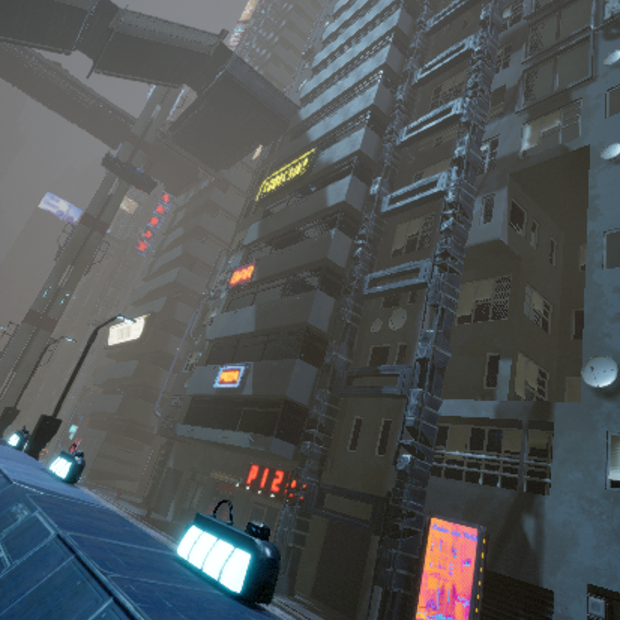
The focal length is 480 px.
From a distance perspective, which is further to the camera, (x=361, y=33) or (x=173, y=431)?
(x=361, y=33)

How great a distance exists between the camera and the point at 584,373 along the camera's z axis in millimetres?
12974

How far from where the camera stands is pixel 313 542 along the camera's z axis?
18028 millimetres

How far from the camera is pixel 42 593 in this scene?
3.39 m

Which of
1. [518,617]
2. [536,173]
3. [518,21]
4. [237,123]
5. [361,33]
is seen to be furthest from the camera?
[237,123]

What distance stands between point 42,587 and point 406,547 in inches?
444

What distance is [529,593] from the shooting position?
12073 millimetres

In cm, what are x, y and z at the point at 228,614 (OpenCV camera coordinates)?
(-53, 196, 325)

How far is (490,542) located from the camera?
13179 millimetres

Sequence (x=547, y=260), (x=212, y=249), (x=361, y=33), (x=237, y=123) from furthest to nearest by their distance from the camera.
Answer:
1. (x=212, y=249)
2. (x=237, y=123)
3. (x=361, y=33)
4. (x=547, y=260)

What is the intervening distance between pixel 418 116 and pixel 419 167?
13.5 ft

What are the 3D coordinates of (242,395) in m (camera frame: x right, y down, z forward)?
(-2.85, 3.52, 20.49)

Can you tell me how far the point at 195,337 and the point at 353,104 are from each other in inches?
680

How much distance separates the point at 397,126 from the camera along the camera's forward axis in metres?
22.4

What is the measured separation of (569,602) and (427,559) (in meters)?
3.22

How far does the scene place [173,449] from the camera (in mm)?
30167

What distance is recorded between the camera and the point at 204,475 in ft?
87.1

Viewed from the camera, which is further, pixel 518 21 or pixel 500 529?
pixel 518 21

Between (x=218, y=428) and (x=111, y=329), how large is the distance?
32179mm

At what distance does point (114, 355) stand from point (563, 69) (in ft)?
142

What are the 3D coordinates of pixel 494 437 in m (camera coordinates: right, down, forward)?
(5.81, 3.95, 15.41)

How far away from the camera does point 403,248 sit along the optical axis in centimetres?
2162

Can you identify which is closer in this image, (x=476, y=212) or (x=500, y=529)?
(x=500, y=529)
